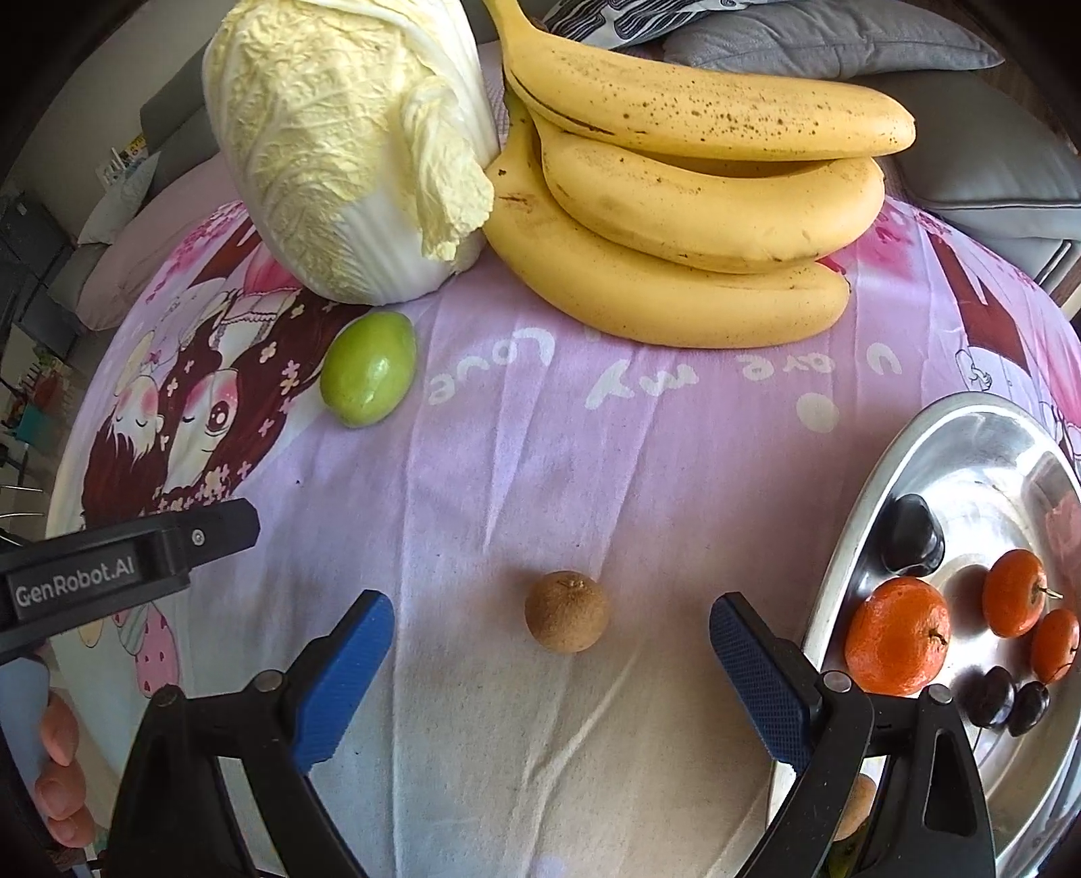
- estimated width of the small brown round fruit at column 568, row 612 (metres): 0.025
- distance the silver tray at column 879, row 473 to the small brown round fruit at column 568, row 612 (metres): 0.104
